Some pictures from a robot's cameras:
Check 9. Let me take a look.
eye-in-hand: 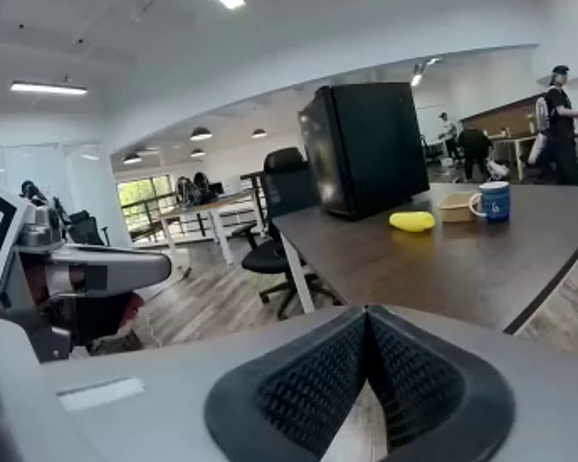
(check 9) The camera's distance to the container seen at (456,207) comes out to 59.9 cm.
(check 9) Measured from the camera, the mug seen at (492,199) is 49.6 cm away.
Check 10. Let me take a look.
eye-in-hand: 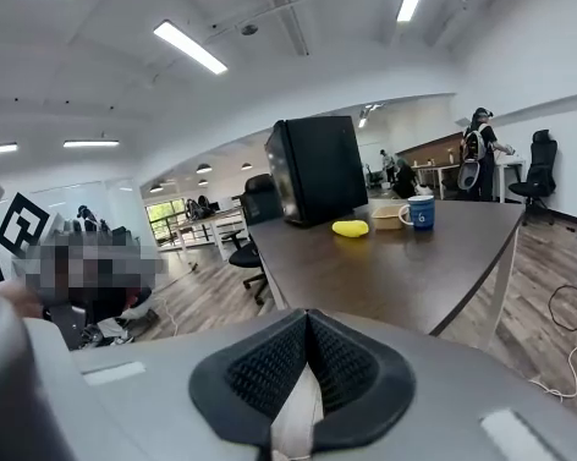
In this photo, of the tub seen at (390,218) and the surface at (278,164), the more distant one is the surface at (278,164).
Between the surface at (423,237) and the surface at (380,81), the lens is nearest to the surface at (423,237).
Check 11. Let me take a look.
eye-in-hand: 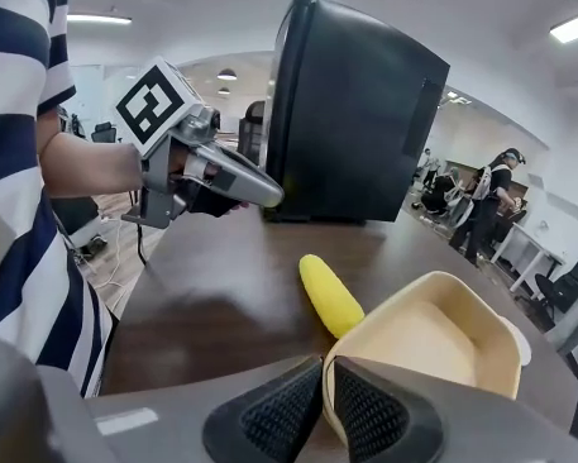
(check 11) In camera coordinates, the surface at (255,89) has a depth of 391.7 cm.
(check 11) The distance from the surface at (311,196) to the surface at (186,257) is 30.2 cm.
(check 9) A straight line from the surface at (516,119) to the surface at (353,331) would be 538.7 cm long.
